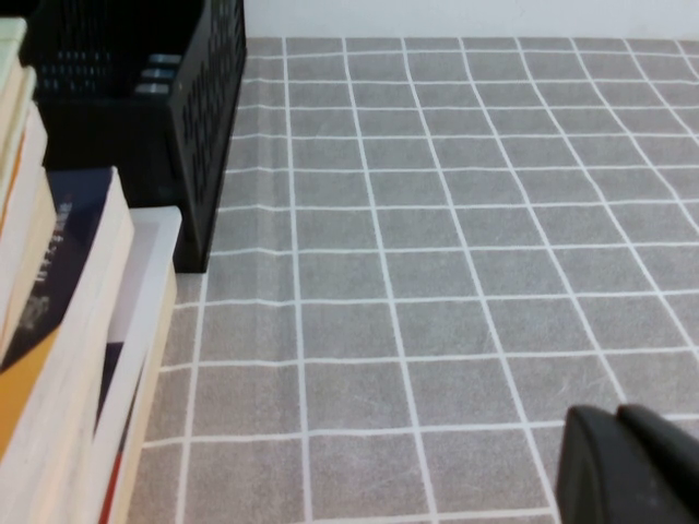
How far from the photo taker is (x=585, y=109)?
494 mm

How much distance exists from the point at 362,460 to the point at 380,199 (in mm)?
178

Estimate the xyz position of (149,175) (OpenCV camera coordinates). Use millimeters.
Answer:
(-88, -46, 297)

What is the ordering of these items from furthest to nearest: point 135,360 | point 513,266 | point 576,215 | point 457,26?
point 457,26 → point 576,215 → point 513,266 → point 135,360

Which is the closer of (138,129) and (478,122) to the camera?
(138,129)

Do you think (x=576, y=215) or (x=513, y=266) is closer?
(x=513, y=266)

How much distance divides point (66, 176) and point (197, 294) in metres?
0.107

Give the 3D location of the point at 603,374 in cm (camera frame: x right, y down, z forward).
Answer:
(12.1, 4.6, 31.3)

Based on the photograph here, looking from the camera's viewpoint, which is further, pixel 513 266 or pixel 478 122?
pixel 478 122

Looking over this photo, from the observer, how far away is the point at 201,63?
0.338m

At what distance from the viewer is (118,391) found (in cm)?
23.8

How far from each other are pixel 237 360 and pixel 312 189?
0.455ft

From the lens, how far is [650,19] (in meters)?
0.575

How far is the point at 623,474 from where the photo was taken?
0.298 feet

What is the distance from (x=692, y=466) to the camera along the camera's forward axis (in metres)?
0.092

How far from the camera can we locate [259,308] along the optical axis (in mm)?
330

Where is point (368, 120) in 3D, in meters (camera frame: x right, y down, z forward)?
(0.015, -0.110, 0.465)

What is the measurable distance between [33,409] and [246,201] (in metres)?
0.224

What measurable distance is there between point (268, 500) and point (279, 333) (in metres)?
0.085

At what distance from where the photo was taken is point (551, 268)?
0.366 meters

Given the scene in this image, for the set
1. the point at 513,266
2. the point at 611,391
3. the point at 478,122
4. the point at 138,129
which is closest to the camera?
the point at 138,129

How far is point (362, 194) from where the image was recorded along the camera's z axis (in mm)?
403

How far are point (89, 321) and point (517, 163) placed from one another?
0.310 metres
